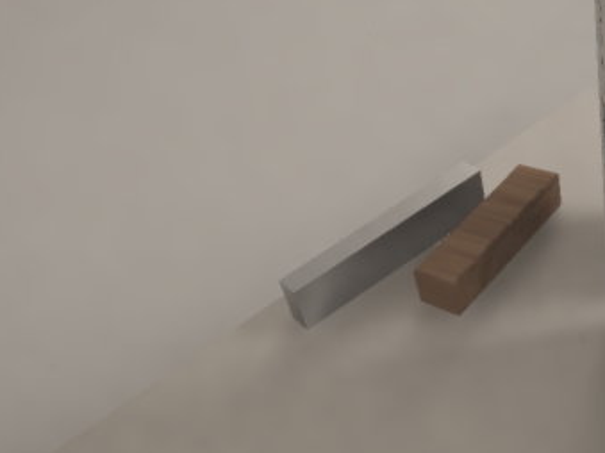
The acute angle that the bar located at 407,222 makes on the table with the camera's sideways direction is 34 degrees.
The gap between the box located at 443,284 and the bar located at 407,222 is 0.4 inches.
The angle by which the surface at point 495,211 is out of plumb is 90 degrees.
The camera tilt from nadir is 55 degrees.
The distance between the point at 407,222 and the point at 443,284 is 1.6 inches.
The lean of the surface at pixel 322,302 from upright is 0 degrees.
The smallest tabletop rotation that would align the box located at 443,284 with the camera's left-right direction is 47 degrees.
